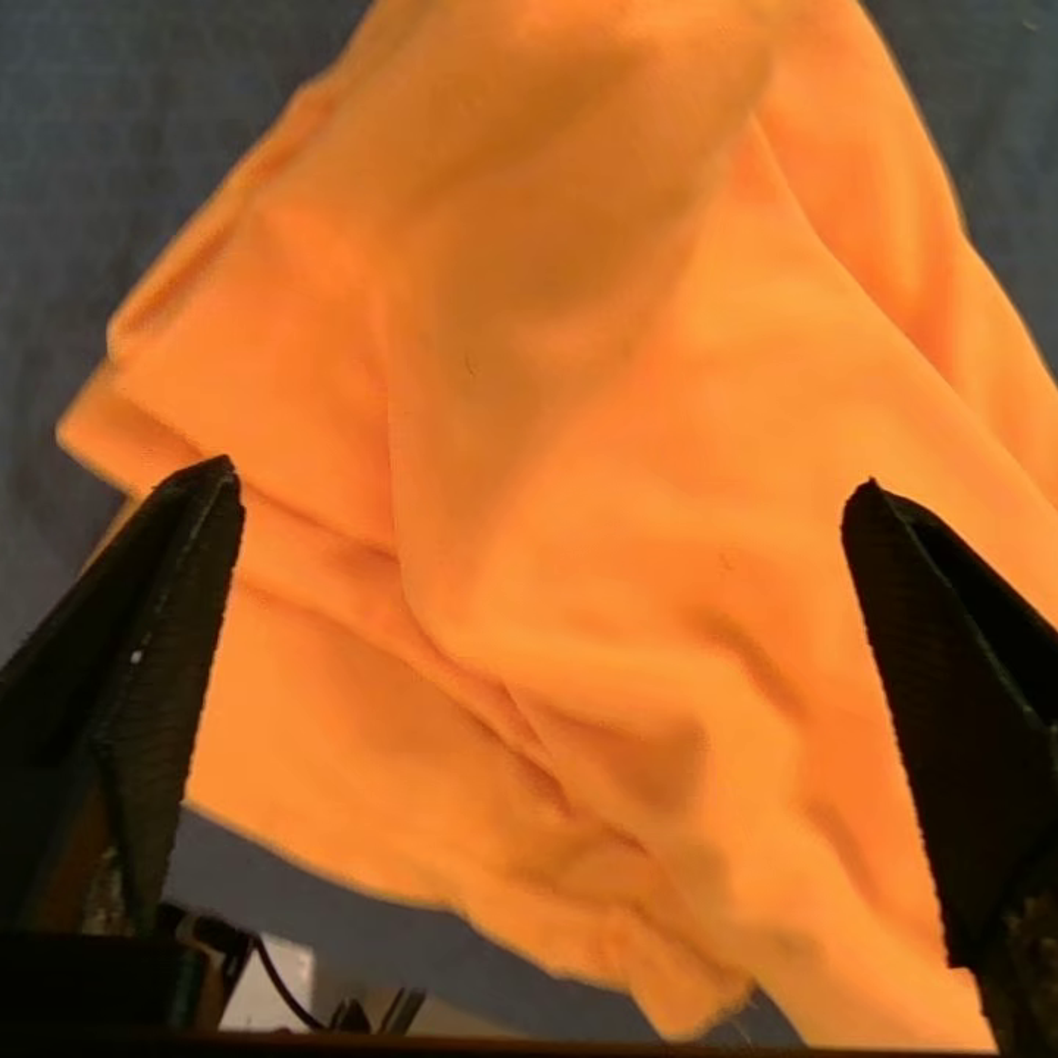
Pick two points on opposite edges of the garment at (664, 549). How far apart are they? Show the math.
Actual size ≈ 19.8 cm
Edge pixels: (220, 819), (1024, 331)
Size in pixels = √((1024 - 220)² + (819 - 331)²) = 941 px
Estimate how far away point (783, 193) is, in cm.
17.4
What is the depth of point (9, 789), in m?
0.070
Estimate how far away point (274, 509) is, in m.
0.175
